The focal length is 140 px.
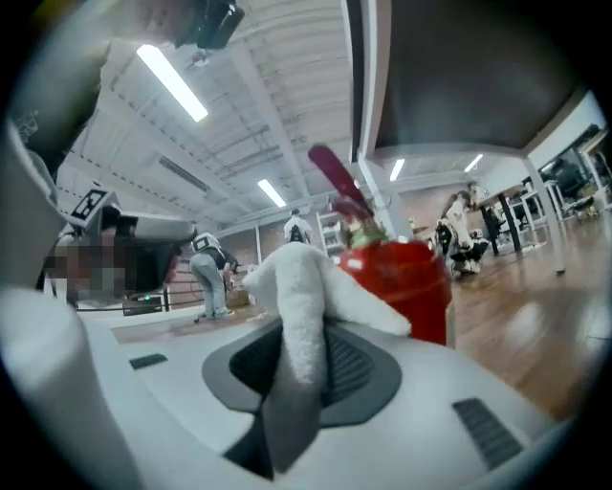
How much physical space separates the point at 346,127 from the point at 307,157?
107.0 centimetres

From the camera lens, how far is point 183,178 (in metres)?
2.296

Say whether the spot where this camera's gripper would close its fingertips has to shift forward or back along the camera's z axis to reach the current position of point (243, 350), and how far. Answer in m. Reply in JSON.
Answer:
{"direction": "back", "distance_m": 0.027}

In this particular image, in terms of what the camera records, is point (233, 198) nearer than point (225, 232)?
Yes

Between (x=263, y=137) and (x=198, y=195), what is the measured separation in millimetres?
2236

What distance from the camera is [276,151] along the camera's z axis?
2.712m

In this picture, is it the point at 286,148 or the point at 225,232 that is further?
the point at 225,232

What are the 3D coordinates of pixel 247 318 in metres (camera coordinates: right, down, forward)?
(-0.728, 0.931, 1.617)

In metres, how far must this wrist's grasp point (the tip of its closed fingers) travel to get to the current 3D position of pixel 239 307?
2.844

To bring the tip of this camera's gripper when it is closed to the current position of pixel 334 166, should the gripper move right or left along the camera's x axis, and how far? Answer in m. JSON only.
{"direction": "right", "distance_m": 0.035}

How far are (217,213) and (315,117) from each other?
4.152m

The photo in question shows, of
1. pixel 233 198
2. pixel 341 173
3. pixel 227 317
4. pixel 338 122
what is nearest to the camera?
pixel 341 173

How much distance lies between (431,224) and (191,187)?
6.600 metres

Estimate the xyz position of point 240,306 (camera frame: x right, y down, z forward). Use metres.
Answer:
(-1.245, 1.206, 2.502)

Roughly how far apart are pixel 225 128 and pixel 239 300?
3.188m

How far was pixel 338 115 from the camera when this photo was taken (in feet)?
6.758

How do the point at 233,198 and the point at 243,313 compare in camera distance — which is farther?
the point at 233,198

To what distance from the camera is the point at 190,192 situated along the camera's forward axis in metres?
2.908

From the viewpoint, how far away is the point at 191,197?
3107 mm

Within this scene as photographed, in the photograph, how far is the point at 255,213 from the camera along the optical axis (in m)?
4.477

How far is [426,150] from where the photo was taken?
357 millimetres

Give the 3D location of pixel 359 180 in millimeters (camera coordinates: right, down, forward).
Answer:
(1501, -1777, 3710)

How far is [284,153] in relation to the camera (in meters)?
2.449

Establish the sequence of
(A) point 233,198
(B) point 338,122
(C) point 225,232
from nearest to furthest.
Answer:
(B) point 338,122 < (A) point 233,198 < (C) point 225,232

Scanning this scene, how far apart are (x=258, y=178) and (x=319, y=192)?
203.0 centimetres

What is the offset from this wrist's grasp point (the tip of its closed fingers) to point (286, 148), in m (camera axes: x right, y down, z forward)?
(-0.342, -1.794, 2.245)

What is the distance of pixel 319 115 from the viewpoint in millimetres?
2034
